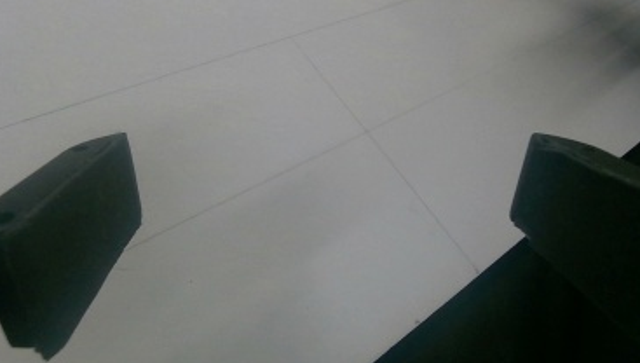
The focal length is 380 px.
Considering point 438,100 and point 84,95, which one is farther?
point 438,100

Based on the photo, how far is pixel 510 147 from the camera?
27.3 centimetres

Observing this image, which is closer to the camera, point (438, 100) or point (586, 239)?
point (586, 239)

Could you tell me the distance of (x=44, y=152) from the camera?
0.627 ft

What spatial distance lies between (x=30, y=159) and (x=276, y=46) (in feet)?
0.543

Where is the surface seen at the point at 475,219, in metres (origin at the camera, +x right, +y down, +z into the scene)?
(0.095, 0.023, 0.236)

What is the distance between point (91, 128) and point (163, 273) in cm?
9.4

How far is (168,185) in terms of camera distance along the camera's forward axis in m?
0.199

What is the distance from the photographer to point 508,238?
23.6 centimetres

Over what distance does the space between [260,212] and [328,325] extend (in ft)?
0.223

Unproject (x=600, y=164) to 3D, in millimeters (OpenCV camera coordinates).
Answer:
(54, -3, 76)

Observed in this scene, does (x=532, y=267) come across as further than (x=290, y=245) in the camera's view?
Yes

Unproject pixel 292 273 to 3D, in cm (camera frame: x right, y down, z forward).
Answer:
(-1.5, 4.7, 19.3)

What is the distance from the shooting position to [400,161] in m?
0.244

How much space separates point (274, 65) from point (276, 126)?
0.167ft

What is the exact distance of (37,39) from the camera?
22.2cm

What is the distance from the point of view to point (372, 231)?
0.215 meters

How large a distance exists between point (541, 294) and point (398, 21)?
0.223 m

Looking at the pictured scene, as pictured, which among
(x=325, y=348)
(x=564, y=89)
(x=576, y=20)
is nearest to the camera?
(x=325, y=348)

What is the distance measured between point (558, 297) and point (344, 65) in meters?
0.199

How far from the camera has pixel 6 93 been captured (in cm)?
20.1

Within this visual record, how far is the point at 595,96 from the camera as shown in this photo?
32.3 cm

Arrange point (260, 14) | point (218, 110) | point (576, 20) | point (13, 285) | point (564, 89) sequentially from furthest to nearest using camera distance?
point (576, 20), point (564, 89), point (260, 14), point (218, 110), point (13, 285)
